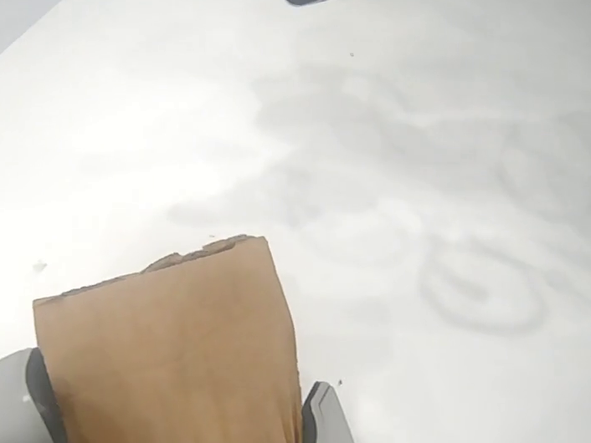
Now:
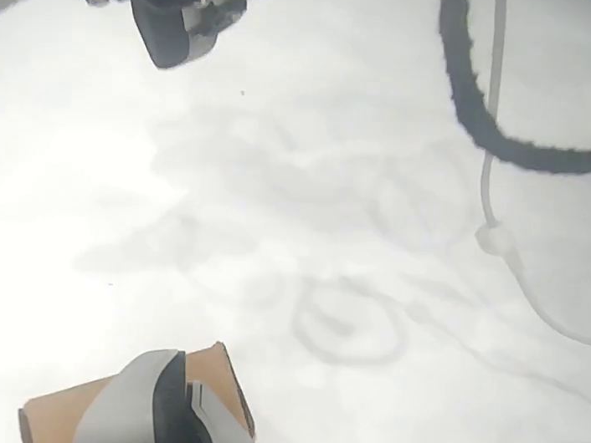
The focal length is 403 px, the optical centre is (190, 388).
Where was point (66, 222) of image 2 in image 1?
[161, 173]
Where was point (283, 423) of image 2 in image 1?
[409, 390]
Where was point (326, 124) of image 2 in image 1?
[445, 88]
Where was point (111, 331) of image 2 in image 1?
hidden
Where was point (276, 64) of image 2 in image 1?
[388, 30]
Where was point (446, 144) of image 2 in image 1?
[572, 116]
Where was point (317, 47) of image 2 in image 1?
[430, 16]
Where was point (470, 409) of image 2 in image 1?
out of view
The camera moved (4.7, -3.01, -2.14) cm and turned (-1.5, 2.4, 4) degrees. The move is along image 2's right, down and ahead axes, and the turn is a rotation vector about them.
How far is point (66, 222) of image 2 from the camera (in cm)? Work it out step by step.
In image 1: (161, 173)
Lens distortion: small
With the camera's turn undone = (161, 173) rotated by (1.5, -2.4, -4) degrees = (128, 161)
Shift in x = 128 - 66 = 62 px
Pixels from centre = 128 - 190 = -62 px
Depth = (focal length × move right - pixels from centre × move ahead) / shift = (403 × 4.7 - (-62) × (-2.14)) / 62 = (1894.1 - 132.68) / 62 = 1761.42 / 62 = 28.4 cm
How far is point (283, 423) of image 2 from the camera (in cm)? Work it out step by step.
In image 1: (409, 390)
Lens distortion: small
With the camera's turn undone = (409, 390) rotated by (1.5, -2.4, -4) degrees = (387, 365)
Shift in x = 387 - 283 = 104 px
Pixels from centre = 387 - 190 = 197 px
Depth = (focal length × move right - pixels from centre × move ahead) / shift = (403 × 4.7 - 197 × (-2.14)) / 104 = (1894.1 - (-421.58)) / 104 = 2315.68 / 104 = 22.3 cm
